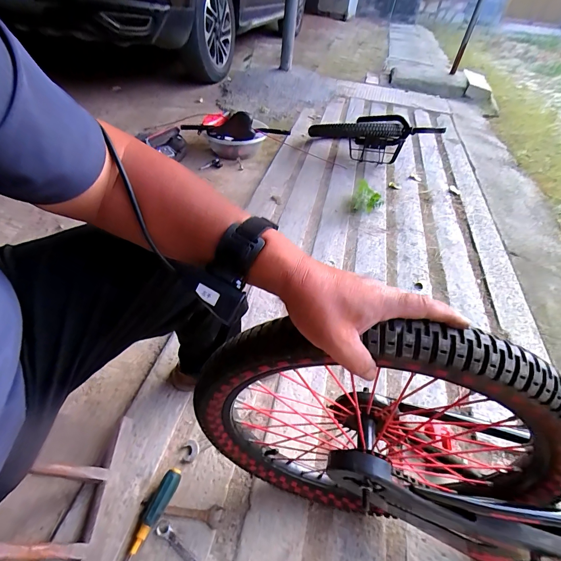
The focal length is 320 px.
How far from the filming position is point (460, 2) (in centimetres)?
198.0

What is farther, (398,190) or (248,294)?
(398,190)

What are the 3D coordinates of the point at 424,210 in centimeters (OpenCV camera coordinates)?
(58.6, -28.4, 129.6)

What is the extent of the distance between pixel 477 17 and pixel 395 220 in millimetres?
1684

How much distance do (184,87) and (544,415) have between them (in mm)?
2778

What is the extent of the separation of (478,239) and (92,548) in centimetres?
135.1

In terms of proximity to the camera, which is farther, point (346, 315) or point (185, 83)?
point (185, 83)

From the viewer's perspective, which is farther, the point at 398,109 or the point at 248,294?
the point at 398,109

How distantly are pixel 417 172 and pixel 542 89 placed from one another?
140.8 centimetres

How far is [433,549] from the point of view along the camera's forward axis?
1.873 feet

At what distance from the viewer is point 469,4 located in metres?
1.87

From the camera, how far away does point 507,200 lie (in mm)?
1332

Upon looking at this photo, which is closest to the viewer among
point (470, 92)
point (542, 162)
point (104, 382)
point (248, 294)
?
point (104, 382)

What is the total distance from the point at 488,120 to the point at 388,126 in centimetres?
90.0

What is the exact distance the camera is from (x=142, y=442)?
26.29 inches

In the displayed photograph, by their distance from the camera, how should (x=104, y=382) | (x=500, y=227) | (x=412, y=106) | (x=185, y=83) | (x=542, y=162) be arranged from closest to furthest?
(x=104, y=382) < (x=500, y=227) < (x=542, y=162) < (x=412, y=106) < (x=185, y=83)

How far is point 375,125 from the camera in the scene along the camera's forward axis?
53.85 inches

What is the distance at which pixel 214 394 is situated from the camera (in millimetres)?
409

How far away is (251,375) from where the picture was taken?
36.9 centimetres

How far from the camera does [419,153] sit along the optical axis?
5.398 ft

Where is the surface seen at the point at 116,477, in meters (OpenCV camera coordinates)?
(-0.310, 0.372, 0.599)

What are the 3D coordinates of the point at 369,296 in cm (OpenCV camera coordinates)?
(7.8, 1.4, 27.9)

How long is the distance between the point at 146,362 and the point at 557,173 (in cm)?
197.3
